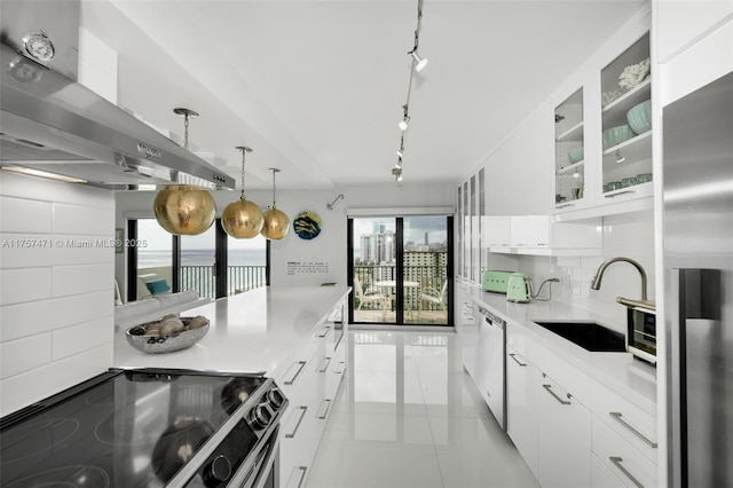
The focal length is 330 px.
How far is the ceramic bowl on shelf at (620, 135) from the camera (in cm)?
167.7
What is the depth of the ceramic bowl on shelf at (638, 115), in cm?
151.1
